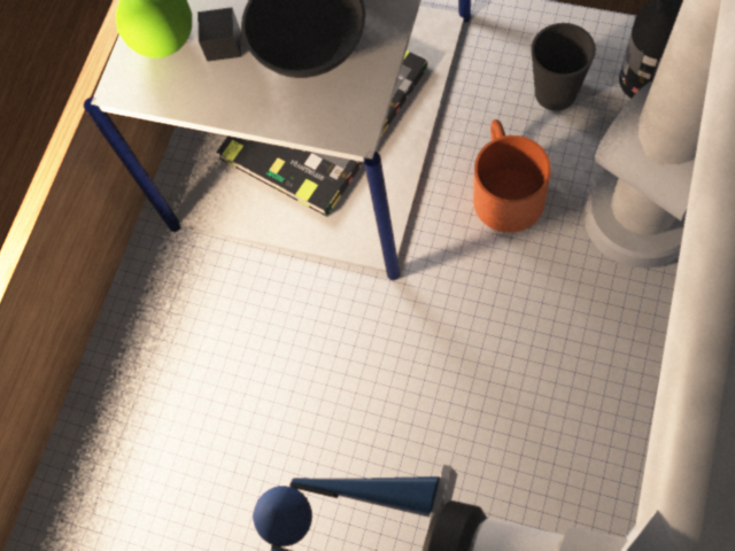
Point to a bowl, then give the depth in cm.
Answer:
(302,33), 84.6 cm

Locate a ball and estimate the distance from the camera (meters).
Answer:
[283,515], 0.617 meters

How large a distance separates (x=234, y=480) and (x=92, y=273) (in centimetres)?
27.0

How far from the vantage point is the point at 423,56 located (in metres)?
1.137

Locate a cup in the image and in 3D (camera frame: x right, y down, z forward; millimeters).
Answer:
(561, 57), at (218, -245, 1088)

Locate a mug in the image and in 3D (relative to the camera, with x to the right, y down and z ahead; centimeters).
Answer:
(510,179), at (15.9, -10.7, 107.5)

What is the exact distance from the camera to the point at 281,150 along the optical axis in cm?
109.1

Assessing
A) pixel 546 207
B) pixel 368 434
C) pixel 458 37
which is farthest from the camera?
pixel 458 37

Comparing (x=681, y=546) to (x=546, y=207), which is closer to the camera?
(x=681, y=546)

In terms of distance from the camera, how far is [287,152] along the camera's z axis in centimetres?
109.0

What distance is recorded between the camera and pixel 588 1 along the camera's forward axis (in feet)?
7.253

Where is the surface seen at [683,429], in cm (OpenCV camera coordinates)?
(17.1, 8.4, 52.4)

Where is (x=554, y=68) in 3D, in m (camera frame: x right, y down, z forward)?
(0.213, -0.237, 1.104)

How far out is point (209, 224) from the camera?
108.4cm

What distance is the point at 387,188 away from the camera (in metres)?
1.080

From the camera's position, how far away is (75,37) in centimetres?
231.2

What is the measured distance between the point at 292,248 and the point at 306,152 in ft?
0.373

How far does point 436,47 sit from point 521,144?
0.195 m

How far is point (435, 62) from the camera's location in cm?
113.2

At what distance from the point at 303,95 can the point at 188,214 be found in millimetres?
315

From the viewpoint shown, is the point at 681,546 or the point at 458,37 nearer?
the point at 681,546
